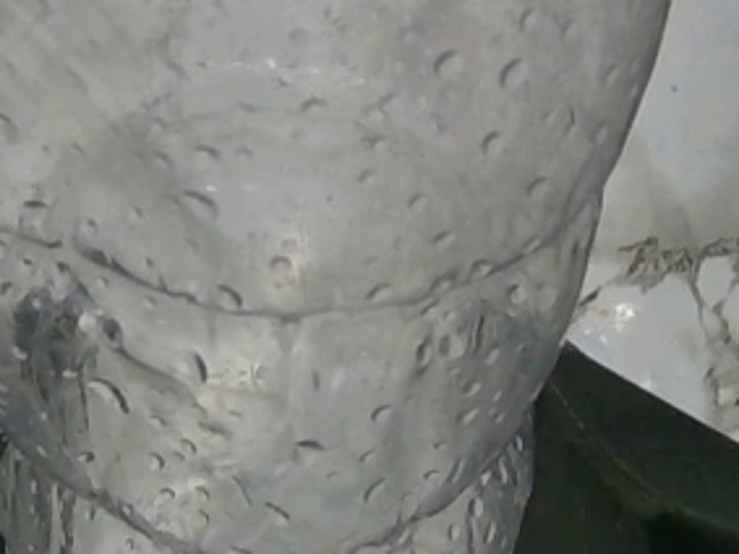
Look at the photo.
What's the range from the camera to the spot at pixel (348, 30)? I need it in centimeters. 6.0
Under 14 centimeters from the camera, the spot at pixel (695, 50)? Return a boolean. false
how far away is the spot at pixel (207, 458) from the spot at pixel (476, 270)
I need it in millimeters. 23
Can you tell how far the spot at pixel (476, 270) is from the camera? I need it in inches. 2.9
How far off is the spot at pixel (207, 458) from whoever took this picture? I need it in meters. 0.071
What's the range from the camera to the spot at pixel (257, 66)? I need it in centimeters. 6.0
